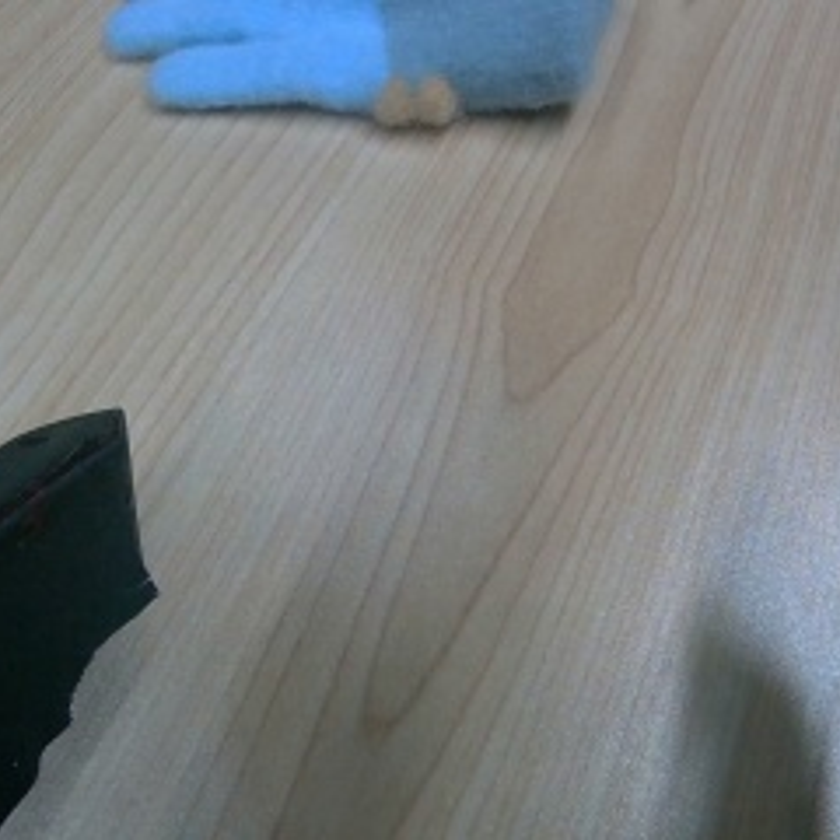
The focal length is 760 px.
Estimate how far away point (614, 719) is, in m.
0.104
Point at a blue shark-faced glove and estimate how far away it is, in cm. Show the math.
Location: (404, 61)
Endpoints: (155, 63), (589, 63)
Span in pixels = 589 − 155 = 434 px
Actual span ≈ 10.2 cm
Depth = focal length × actual span / span in pixels = 760 × 10.2 / 434 = 17.9 cm
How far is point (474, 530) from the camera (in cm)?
12.0
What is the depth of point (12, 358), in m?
0.146
